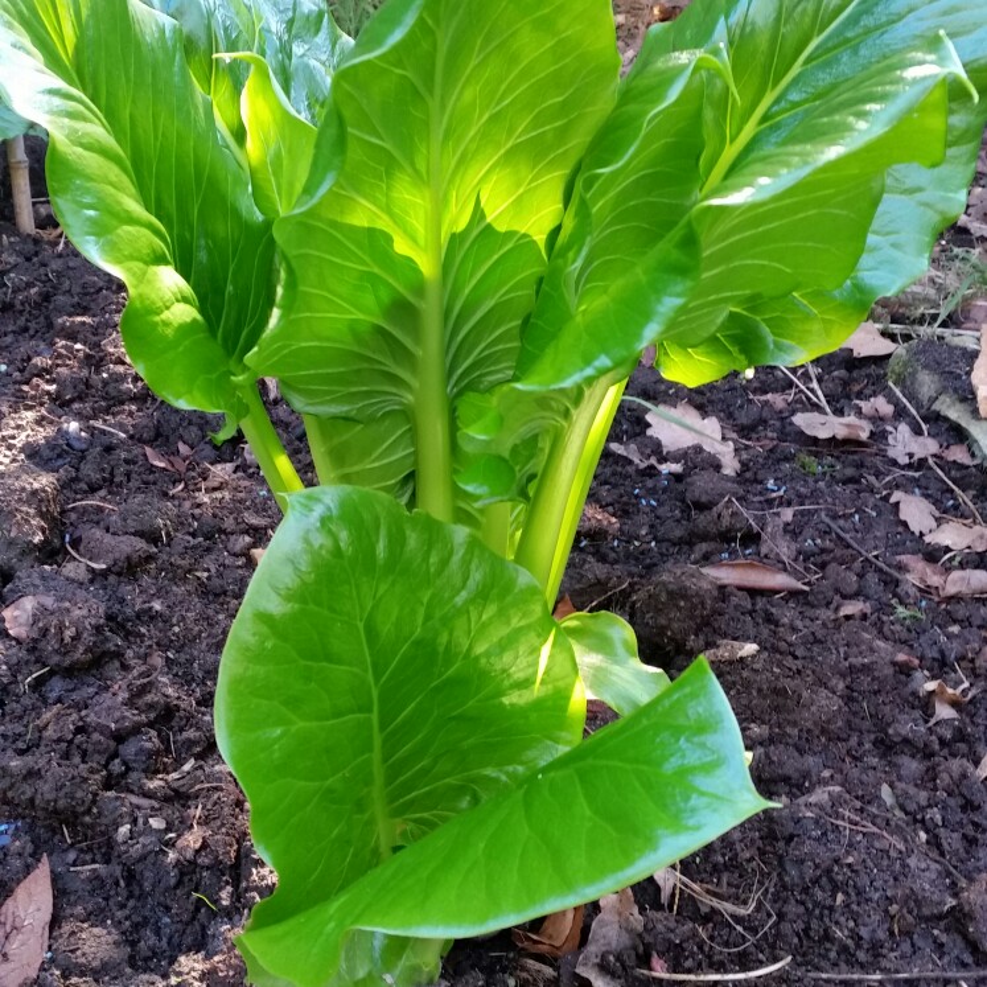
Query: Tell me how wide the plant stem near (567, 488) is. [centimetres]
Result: 2.7 cm
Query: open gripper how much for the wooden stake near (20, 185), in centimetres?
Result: 1.6 cm
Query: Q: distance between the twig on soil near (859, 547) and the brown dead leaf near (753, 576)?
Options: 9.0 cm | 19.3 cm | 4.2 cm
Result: 9.0 cm
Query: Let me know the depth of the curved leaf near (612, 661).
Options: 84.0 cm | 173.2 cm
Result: 84.0 cm
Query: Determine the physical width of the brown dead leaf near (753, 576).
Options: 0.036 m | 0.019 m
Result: 0.019 m
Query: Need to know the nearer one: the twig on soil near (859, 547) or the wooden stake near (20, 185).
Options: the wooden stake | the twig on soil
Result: the twig on soil
